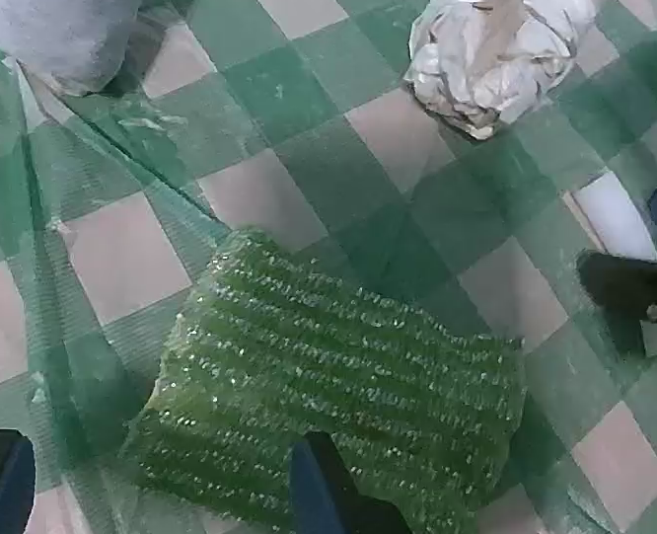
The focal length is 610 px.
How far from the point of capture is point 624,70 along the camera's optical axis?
0.816 ft

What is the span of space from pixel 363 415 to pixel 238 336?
0.041 meters

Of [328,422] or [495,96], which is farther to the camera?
[495,96]

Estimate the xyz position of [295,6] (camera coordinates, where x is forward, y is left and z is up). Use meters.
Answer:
(0.217, 0.008, 0.099)

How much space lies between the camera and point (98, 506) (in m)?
0.147

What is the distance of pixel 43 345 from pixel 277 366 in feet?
0.221

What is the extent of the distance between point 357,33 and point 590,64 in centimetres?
11.1

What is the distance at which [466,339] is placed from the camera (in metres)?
0.187

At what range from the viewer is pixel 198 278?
17.8cm

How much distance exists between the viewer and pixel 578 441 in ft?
0.607

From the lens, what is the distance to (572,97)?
23.7 centimetres

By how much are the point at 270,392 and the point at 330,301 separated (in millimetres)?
32

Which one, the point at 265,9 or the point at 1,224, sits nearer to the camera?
the point at 1,224

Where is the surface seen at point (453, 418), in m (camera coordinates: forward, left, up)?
(0.169, -0.037, -0.042)

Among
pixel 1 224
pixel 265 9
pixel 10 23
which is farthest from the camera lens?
pixel 265 9

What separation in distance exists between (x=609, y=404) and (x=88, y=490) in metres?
0.170

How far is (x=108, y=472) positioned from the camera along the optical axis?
151 millimetres

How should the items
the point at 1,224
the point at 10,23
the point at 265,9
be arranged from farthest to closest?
the point at 265,9 > the point at 1,224 > the point at 10,23

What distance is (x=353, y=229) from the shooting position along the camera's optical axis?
0.643ft

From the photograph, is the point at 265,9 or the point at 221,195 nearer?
the point at 221,195

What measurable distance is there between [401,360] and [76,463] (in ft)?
0.314

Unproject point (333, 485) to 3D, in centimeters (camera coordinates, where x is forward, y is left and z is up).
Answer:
(10.0, -0.2, -3.7)

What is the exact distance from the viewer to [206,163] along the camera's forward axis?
0.191 m
